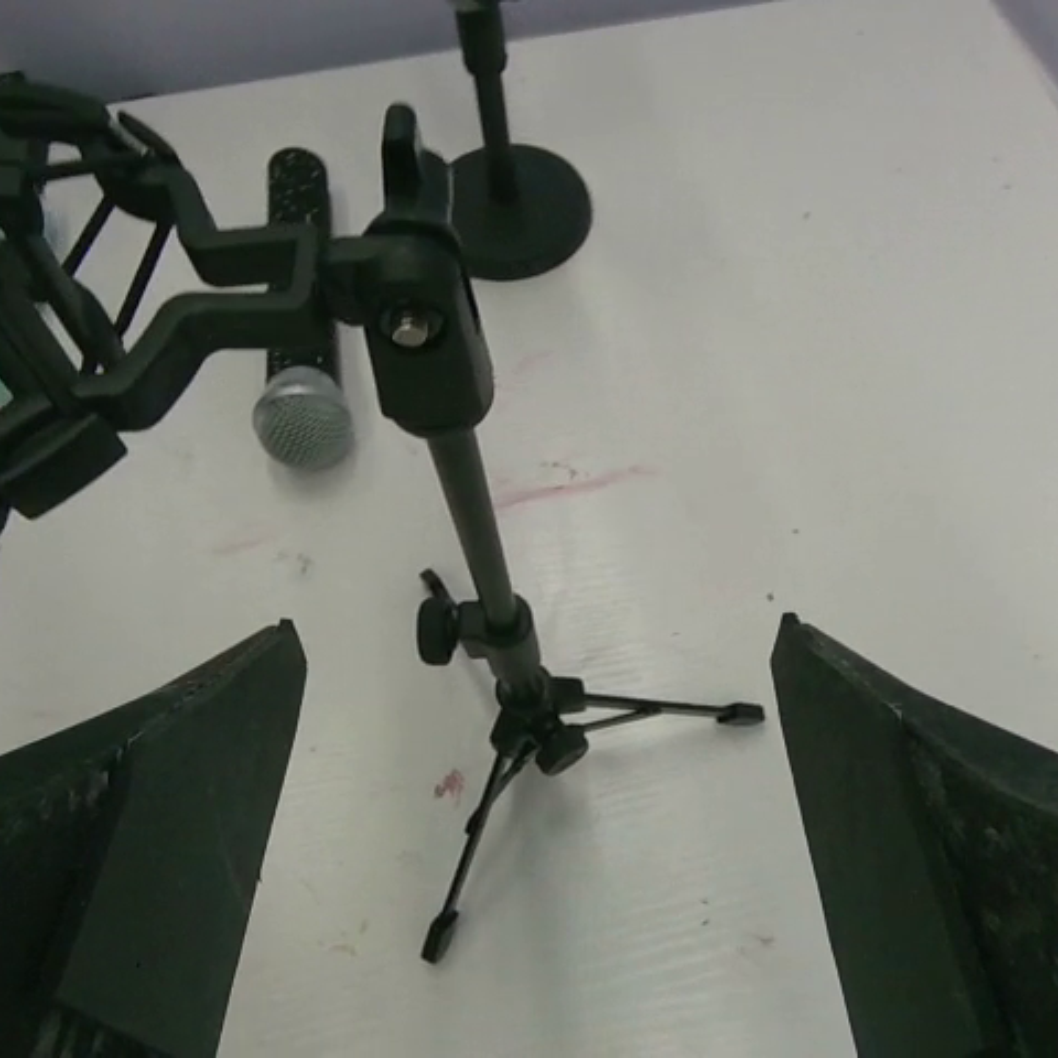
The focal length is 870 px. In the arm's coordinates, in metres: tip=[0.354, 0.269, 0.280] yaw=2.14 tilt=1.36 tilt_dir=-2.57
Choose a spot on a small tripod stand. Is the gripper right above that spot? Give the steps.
Small tripod stand: pixel (397, 281)
Going straight down, the gripper lands at: (574, 860)
Gap right in the image ≈ -0.020 m
Gap up in the image ≈ 0.043 m
Image right, in the arm's axes = (cos(yaw), sin(yaw)) = (cos(2.14), sin(2.14)) = (-0.539, 0.842)
Image up, in the arm's axes = (-sin(yaw), cos(yaw)) = (-0.842, -0.539)
Move = gap right · image right + gap up · image up = -0.020 · (-0.539, 0.842) + 0.043 · (-0.842, -0.539) = (-0.025, -0.040) m
Goal = tip + move = (0.354, 0.269) + (-0.025, -0.040) = (0.329, 0.229) m
Distance to move = √((-0.025)² + (-0.040)²) = 0.047 m
Lined up (within 0.02 m)? 0.047 ≥ 0.02, so no
